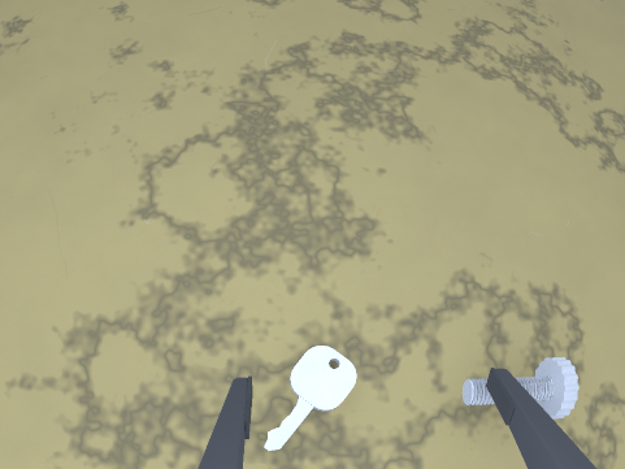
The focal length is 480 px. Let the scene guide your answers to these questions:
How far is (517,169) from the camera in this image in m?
0.230

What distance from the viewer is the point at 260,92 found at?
9.27 inches

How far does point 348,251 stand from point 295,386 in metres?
0.061

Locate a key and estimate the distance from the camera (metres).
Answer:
(315,390), 0.164 metres

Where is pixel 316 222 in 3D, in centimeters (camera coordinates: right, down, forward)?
(0.2, -0.5, 20.2)

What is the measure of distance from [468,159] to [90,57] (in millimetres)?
213

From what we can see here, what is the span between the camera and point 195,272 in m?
0.185

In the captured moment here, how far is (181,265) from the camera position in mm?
185

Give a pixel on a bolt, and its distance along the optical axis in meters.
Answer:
(543, 389), 0.159 meters

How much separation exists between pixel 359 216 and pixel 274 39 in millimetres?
123

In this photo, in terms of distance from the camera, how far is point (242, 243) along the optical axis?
0.193m

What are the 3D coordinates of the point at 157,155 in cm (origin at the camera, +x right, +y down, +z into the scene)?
(-7.1, -3.7, 21.0)

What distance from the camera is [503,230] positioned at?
0.690 feet

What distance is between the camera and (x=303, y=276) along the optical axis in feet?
0.620

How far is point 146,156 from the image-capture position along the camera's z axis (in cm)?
20.9
